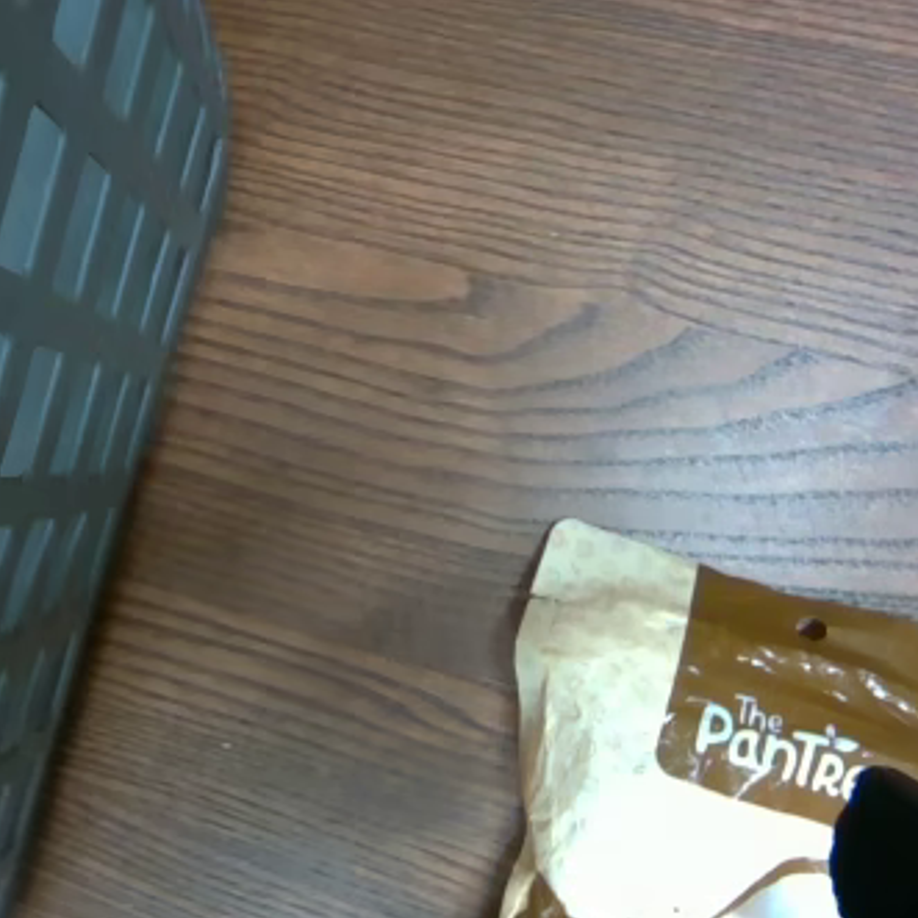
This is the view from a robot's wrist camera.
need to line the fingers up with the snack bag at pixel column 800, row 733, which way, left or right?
right
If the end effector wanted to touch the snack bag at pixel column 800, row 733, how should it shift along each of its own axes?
Right: 11.7 centimetres, down: 8.7 centimetres, forward: 11.4 centimetres.
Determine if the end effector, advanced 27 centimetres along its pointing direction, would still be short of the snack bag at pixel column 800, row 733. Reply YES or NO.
NO.
